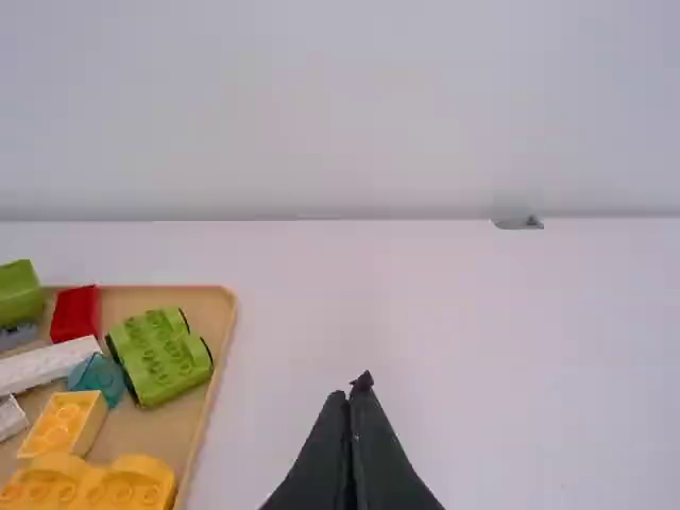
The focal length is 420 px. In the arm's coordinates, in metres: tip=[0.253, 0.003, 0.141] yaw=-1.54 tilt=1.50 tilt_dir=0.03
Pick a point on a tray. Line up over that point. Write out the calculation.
Tray: at (225, 320)
Going straight down, the gripper lands: below the picture
Error right in the picture ≈ -0.117 m
Error up in the picture ≈ 0.247 m
Picture right, in the arm's axes = (cos(yaw), sin(yaw)) = (cos(-1.54), sin(-1.54)) = (0.031, -1.000)
Picture up, in the arm's axes = (-sin(yaw), cos(yaw)) = (1.000, 0.031)
Move = error right × picture right + error up × picture up = -0.117 × (0.031, -1.000) + 0.247 × (1.000, 0.031) = (0.243, 0.125) m
New position = tip + move = (0.253, 0.003) + (0.243, 0.125) = (0.496, 0.128) m
Distance to move = √(0.243² + 0.125²) = 0.273 m
Already lined up (within 0.02 m)? 0.273 ≥ 0.02, so no
